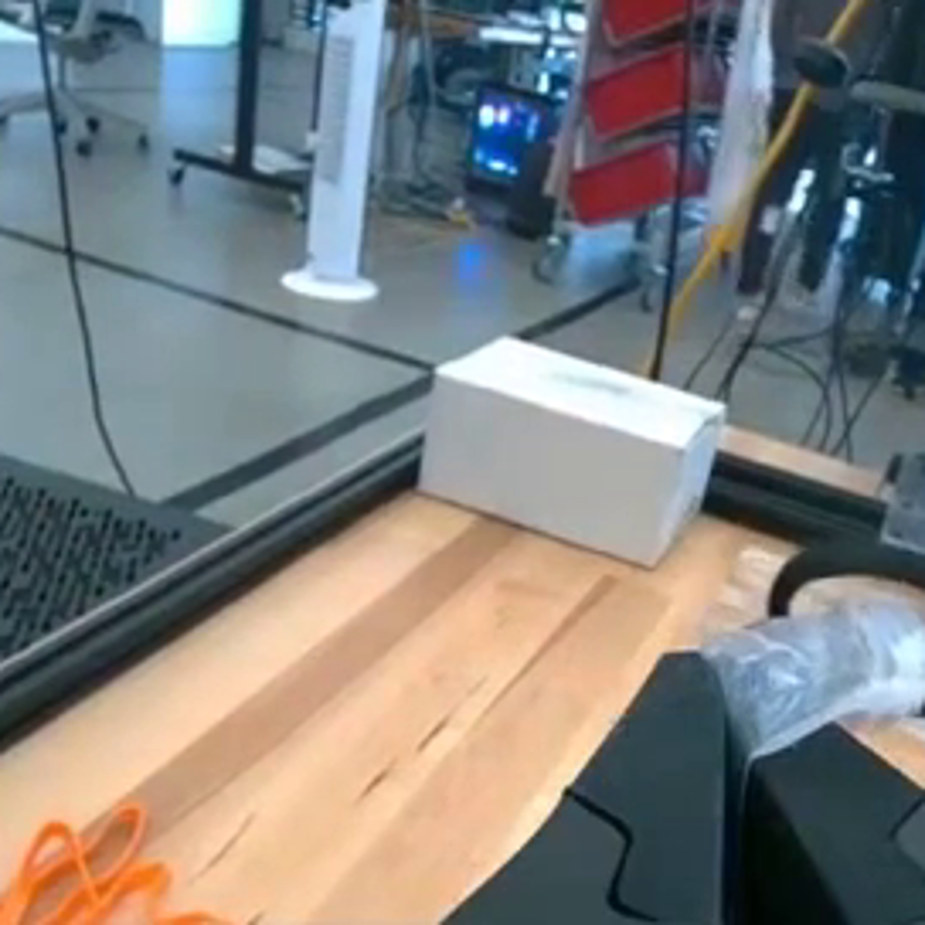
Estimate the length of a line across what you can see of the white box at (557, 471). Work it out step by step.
Real size ≈ 11.1 cm
Edge pixels: (539, 529), (592, 364)
Size in the image = √((592 - 539)² + (529 - 364)²) = 173 px
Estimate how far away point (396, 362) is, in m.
2.946
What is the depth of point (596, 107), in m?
3.554
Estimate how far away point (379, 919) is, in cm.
37.7
